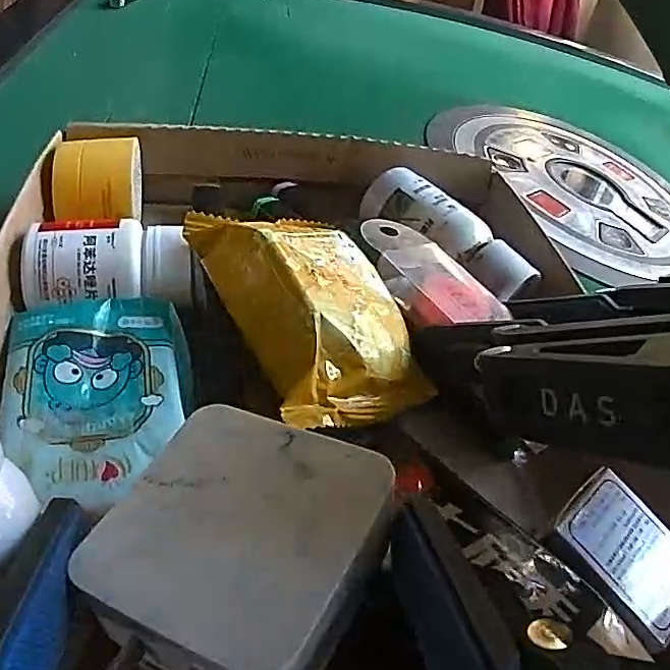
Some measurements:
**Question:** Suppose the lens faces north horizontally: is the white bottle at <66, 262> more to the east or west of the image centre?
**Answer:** West

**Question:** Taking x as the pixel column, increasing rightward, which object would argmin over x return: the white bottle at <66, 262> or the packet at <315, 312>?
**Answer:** The white bottle

